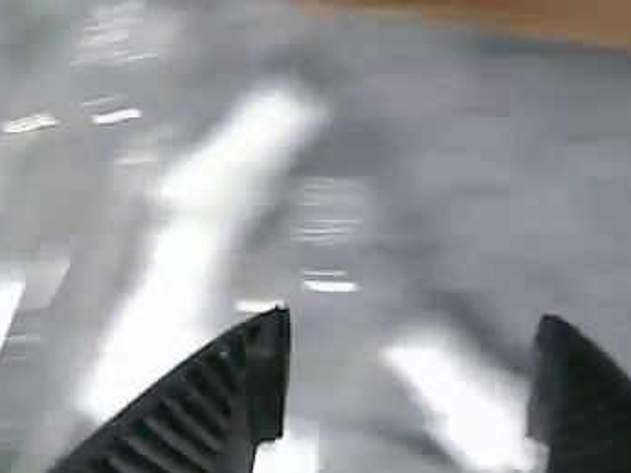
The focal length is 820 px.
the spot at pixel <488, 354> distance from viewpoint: 21cm
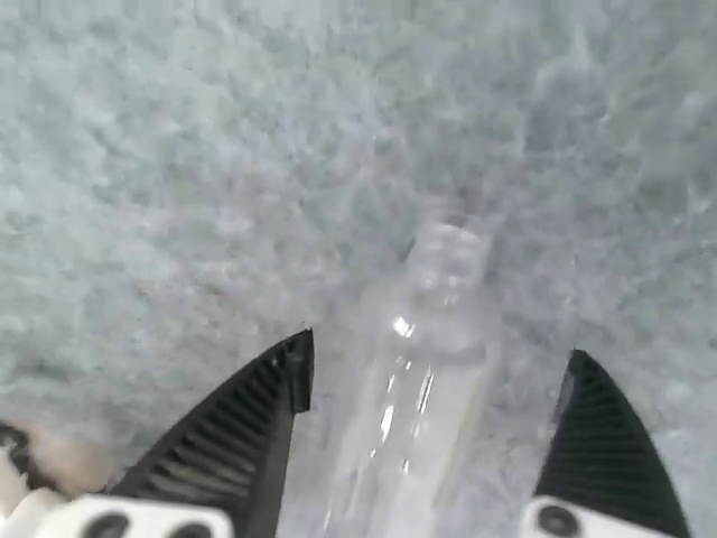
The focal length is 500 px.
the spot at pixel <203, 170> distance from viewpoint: 15cm
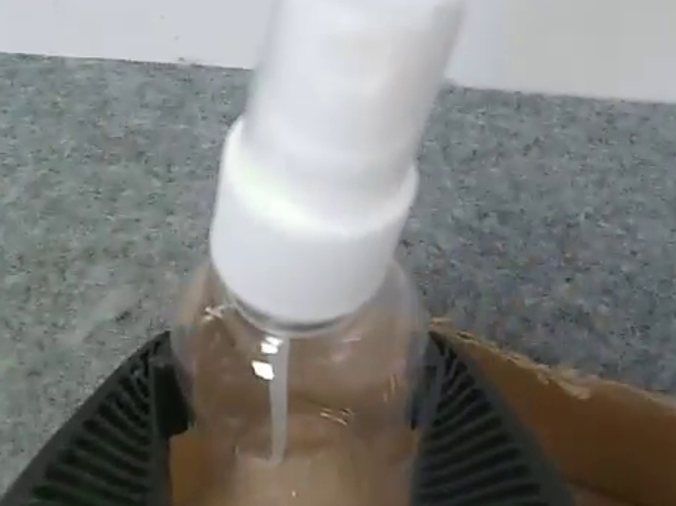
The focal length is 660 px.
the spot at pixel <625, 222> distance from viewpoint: 28cm
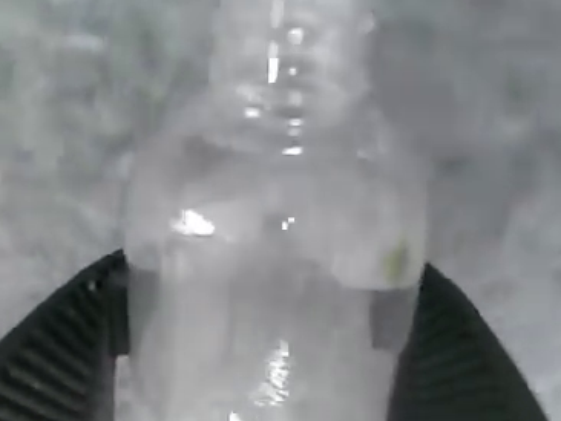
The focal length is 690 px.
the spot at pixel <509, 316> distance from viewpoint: 14cm
